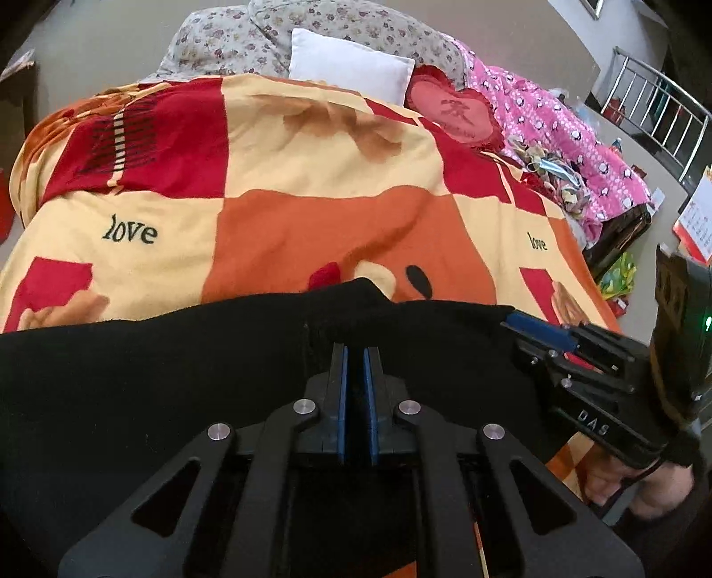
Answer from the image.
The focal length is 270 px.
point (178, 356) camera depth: 10.2 cm.
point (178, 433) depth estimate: 8.6 cm.
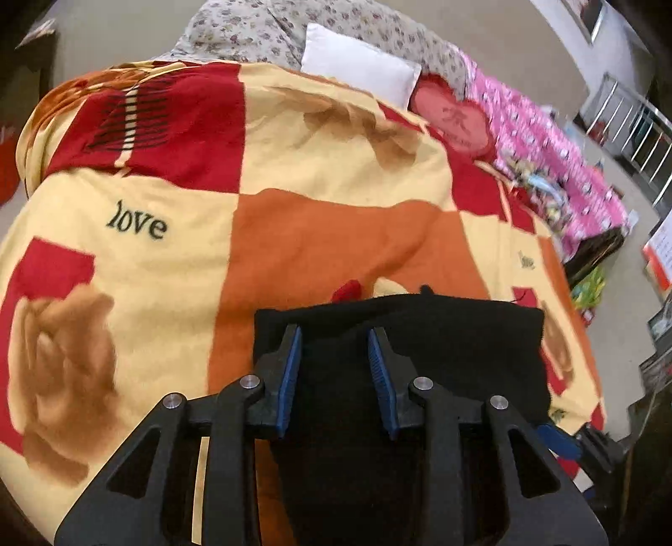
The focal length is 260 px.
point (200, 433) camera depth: 6.4 cm.
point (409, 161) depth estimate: 26.8 cm.
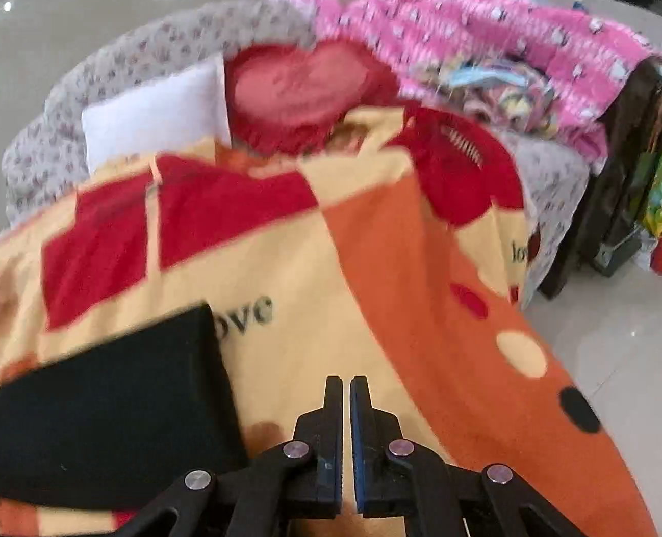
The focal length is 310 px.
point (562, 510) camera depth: 7.7 cm.
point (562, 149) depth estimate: 46.6 cm.
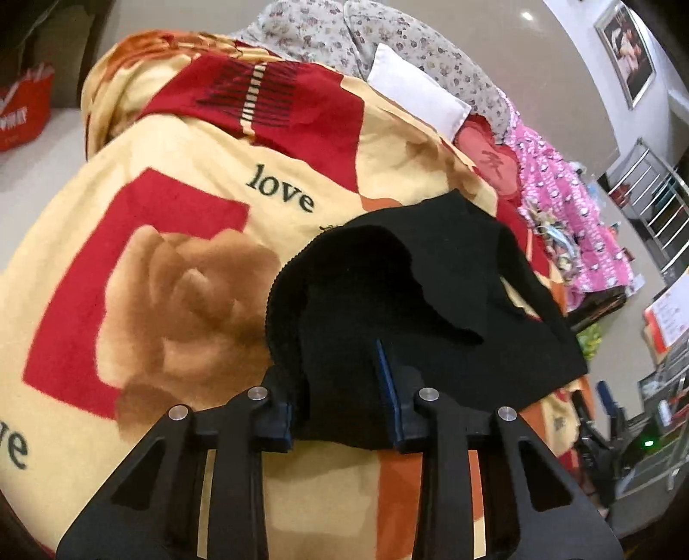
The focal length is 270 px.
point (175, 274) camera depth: 10.4 cm.
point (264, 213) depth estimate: 16.5 cm.
